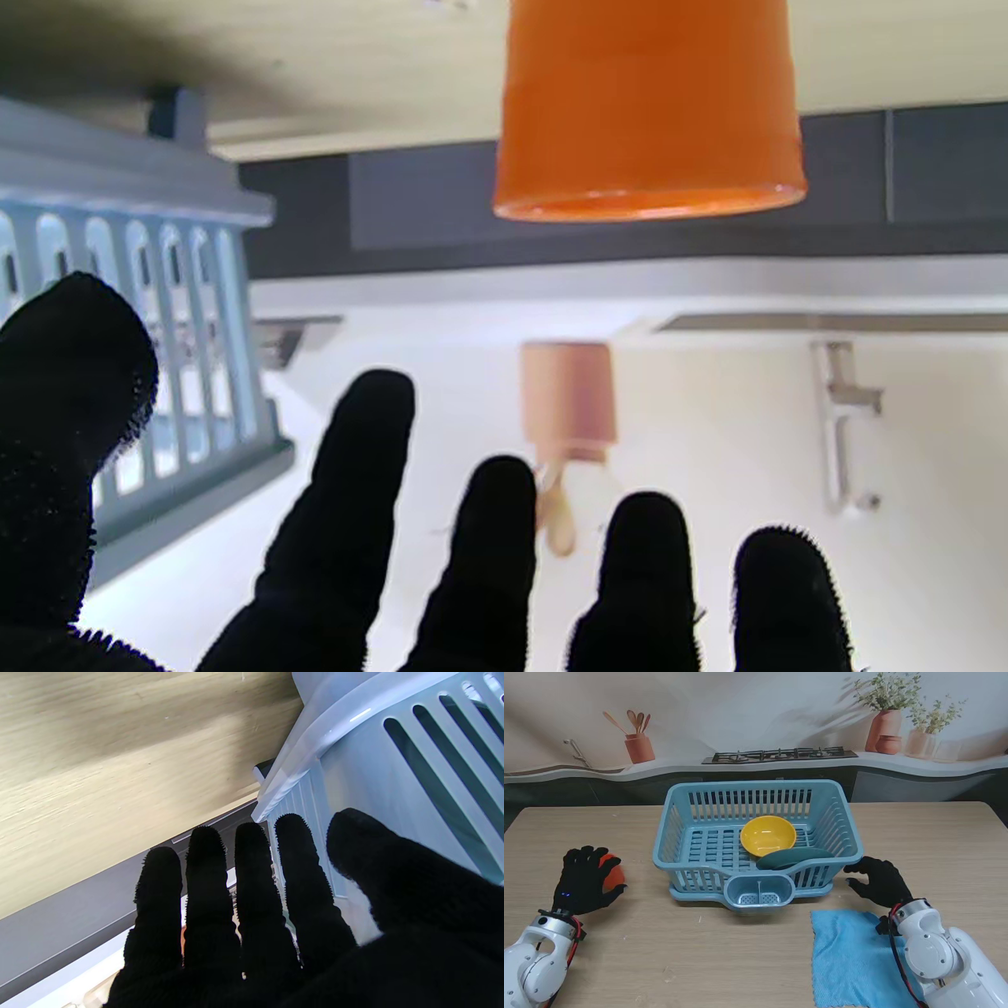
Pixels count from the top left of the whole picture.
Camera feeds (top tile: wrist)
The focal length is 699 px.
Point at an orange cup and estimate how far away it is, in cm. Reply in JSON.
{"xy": [649, 44], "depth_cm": 13.4}
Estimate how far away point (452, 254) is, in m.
0.546
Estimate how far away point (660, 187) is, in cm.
13.4
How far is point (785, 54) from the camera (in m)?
0.143
